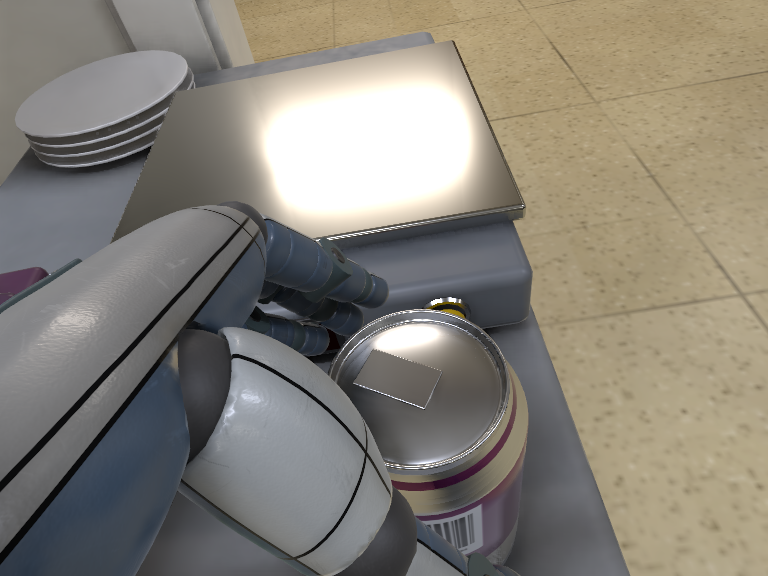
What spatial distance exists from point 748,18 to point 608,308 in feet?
5.463

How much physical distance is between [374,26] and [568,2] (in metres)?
0.919

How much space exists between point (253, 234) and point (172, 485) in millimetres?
62

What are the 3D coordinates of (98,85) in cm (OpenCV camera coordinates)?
(-31.0, -22.0, 56.1)

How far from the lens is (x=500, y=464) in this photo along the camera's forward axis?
0.143 meters

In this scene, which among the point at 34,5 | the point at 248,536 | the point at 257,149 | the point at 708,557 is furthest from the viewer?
the point at 708,557

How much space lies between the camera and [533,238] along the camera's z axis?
138.3 cm

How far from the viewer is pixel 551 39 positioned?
2.167 m

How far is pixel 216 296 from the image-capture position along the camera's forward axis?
0.304 ft

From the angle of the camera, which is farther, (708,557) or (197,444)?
(708,557)

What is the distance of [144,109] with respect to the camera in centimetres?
49.2

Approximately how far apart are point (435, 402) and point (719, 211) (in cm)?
149.2

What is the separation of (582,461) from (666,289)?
43.56 inches

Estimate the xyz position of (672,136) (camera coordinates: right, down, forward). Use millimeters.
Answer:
(890, -467, 1592)

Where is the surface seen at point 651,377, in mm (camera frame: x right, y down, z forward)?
(548, 183, 1058)

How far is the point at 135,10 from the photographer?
1.980 feet

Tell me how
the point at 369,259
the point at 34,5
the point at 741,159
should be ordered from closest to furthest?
the point at 369,259 → the point at 34,5 → the point at 741,159

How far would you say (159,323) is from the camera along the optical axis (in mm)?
77

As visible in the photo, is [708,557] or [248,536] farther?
[708,557]

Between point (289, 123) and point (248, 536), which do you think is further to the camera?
point (289, 123)

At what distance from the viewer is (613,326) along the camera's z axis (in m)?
1.155

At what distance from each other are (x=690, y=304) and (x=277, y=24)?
2.521 metres

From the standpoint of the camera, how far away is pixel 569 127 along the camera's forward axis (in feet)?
5.608
